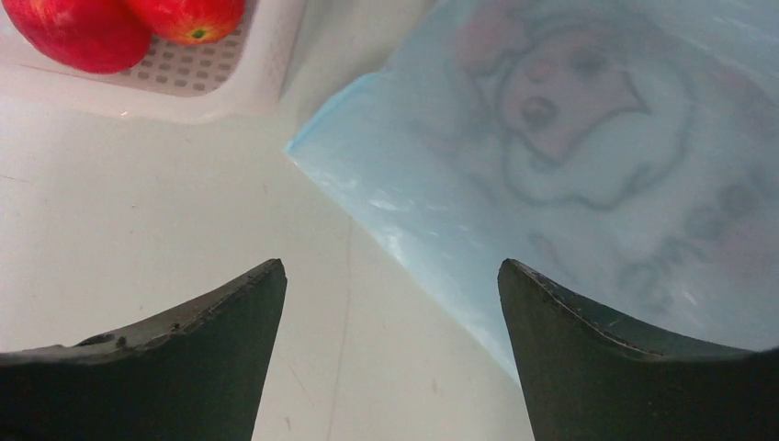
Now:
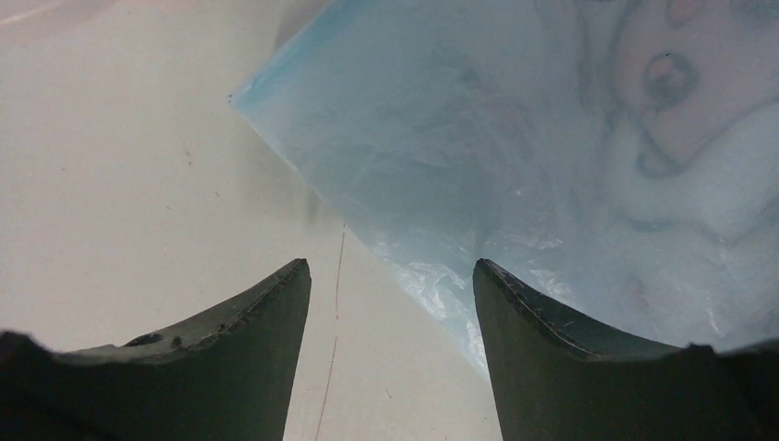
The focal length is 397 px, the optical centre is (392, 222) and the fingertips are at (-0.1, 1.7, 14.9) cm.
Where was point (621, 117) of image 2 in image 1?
[512, 137]
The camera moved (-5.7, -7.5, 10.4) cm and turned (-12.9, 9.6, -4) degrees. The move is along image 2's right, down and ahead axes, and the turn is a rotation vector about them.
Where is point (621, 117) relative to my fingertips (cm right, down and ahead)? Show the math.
Same point in image 1: (512, 137)
Lens distortion: small
Without the rotation = (512, 137) rotated by (12.9, -9.6, 4) degrees = (457, 49)
Shift in x = 457 - 621 = -164 px
Pixels from centre = 457 - 392 = 65 px
Depth = (focal length * move right - pixels from centre * move ahead) / shift = (397 * (-5.7) - 65 * 10.4) / (-164) = (-2262.9 - 676) / (-164) = -2938.9 / (-164) = 17.9 cm
Right of the camera = (x - centre x) * depth / focal length = (621 - 392) * 17.9 / 397 = 10.3 cm
Down from the camera = (y - centre y) * depth / focal length = (117 - 222) * 17.9 / 397 = -4.7 cm
From the fingertips = (right, down, depth) - fingertips = (10.3, -4.7, 17.9) - (-0.1, 1.7, 14.9) = (10.4, -6.4, 3.0) cm
Between the fingers? no
